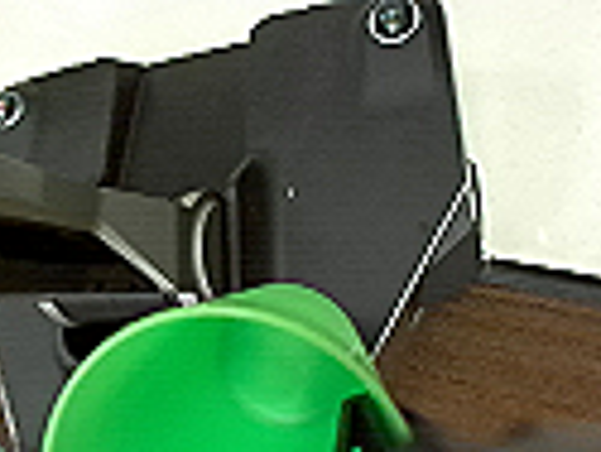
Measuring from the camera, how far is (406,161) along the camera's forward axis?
42.3 centimetres

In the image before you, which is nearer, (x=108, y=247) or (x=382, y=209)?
(x=108, y=247)

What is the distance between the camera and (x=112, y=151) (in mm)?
557

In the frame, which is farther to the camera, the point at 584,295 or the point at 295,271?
the point at 584,295

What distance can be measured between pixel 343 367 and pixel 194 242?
0.25 m

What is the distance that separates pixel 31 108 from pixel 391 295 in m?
0.56

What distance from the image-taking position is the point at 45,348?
0.51 metres

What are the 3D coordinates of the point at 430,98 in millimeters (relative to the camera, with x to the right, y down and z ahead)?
(130, -128, 434)

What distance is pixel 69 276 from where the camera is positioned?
1.011ft

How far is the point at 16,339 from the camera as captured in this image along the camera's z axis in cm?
52.8

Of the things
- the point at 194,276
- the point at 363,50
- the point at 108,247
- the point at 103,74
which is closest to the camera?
the point at 108,247

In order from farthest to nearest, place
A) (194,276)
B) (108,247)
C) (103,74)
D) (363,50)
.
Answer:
(103,74) → (363,50) → (194,276) → (108,247)

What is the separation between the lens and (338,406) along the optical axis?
17.2 cm

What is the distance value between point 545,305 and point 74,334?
64.0 centimetres

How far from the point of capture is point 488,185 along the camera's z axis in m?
0.66

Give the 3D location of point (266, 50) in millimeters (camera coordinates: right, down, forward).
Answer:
(-39, -203, 503)

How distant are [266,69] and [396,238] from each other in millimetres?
246

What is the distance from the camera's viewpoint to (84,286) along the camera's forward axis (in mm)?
323

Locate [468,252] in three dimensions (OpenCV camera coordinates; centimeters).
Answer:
(16.1, 2.5, 41.2)

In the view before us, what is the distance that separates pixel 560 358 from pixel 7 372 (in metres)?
0.72

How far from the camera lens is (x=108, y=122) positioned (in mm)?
561

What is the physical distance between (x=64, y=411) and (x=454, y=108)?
0.41m

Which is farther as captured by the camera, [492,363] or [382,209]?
[492,363]
